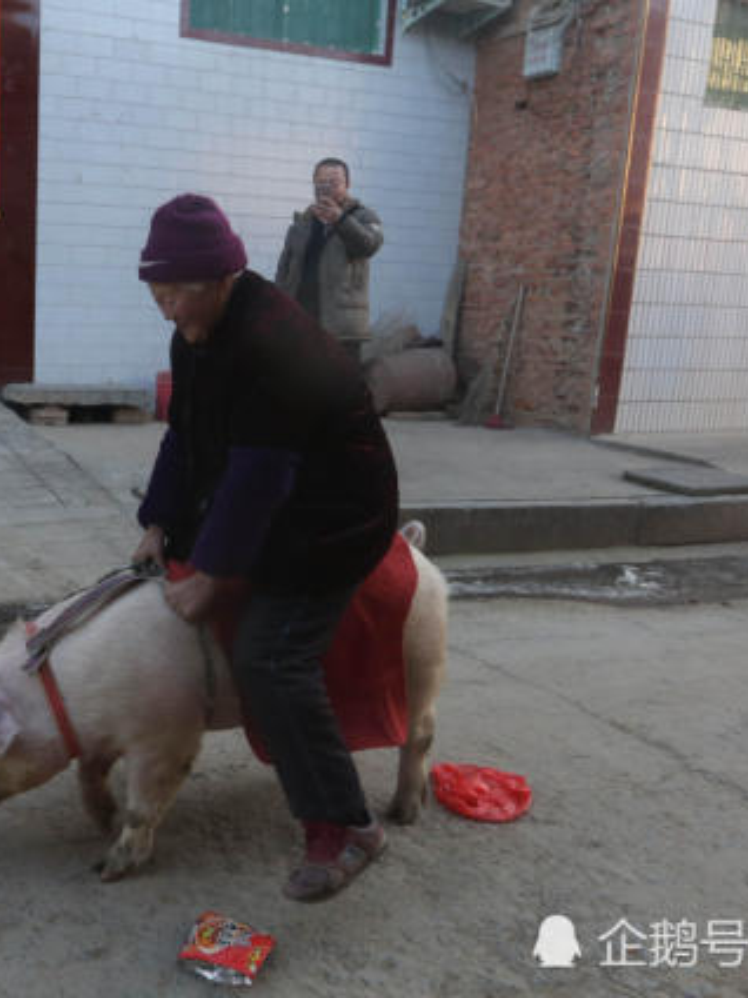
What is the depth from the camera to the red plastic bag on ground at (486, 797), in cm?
294.9
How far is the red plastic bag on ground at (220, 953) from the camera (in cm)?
215.8
